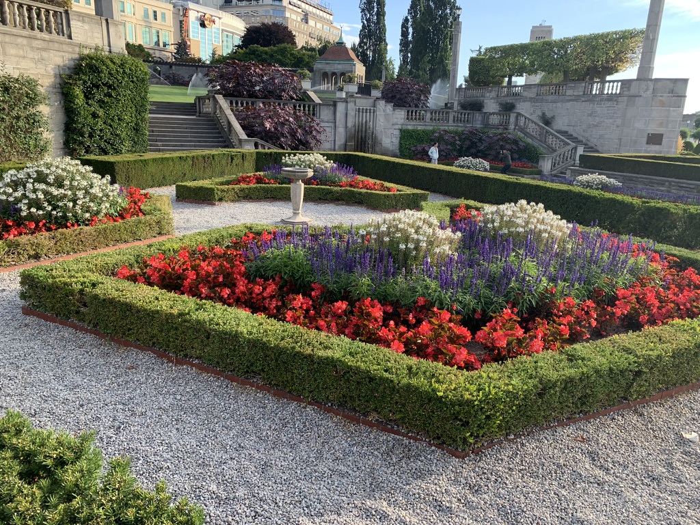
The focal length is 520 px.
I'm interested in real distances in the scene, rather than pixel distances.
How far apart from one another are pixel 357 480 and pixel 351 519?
0.38 metres

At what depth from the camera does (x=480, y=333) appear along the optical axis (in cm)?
506

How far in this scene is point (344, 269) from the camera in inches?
254

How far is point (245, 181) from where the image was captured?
14570 millimetres

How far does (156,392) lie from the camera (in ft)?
15.3

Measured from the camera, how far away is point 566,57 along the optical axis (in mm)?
31156

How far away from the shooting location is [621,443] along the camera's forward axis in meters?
4.21

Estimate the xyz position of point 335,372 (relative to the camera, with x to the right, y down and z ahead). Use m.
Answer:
(-0.12, 0.91, 4.33)

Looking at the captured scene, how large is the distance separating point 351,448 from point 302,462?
403 mm

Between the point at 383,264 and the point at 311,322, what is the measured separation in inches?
52.9

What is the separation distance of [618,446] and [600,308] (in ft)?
7.91

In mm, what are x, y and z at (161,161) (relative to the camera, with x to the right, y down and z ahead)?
(-5351, -2865, 14773)

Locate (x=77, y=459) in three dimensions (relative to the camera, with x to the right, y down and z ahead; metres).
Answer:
(-1.44, 1.04, 2.75)

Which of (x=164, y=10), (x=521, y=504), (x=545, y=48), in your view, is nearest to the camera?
(x=521, y=504)

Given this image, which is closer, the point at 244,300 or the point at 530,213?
the point at 244,300

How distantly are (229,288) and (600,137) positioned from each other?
25.6 m

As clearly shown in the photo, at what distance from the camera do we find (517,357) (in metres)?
4.66

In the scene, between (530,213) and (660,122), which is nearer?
(530,213)

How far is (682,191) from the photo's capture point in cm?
1758

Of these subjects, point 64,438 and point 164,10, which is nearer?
point 64,438

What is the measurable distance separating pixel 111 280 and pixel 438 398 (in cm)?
412

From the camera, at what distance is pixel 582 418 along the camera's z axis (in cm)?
451

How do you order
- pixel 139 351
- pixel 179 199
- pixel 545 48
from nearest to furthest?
pixel 139 351
pixel 179 199
pixel 545 48
